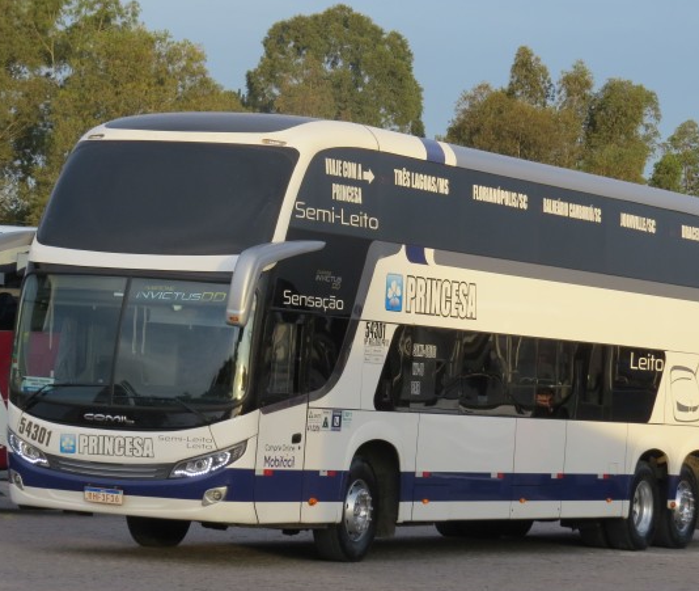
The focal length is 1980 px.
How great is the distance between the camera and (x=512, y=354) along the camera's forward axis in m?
20.1

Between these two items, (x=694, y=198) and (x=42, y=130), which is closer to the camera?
(x=694, y=198)

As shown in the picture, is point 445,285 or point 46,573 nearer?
point 46,573

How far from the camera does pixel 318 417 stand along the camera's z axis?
17118mm

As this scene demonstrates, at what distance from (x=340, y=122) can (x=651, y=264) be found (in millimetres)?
6020

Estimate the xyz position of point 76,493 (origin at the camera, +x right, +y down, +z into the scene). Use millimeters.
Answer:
(-2269, 1643, 16457)

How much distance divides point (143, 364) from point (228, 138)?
7.05ft

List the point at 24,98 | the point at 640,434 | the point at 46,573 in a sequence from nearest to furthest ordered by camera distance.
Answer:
the point at 46,573 → the point at 640,434 → the point at 24,98

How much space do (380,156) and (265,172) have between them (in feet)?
5.77

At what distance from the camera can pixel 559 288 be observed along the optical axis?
68.4ft

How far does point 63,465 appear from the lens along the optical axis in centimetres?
1661

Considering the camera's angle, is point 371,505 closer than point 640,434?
Yes

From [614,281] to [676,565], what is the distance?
3.48 metres

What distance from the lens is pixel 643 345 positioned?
22.4 m

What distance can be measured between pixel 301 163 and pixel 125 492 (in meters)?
3.18

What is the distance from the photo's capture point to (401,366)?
1830 cm

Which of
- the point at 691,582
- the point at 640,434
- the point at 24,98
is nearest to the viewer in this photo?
the point at 691,582

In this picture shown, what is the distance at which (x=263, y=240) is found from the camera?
54.1ft

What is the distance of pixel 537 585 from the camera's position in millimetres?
16555

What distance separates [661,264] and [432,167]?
4.96 meters

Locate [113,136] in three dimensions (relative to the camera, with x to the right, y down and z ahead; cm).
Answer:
(-208, -139, 1740)

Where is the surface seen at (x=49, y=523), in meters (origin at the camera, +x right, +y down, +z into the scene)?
(-3.25, 2.47, 21.44)

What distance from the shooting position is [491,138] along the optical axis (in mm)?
78913
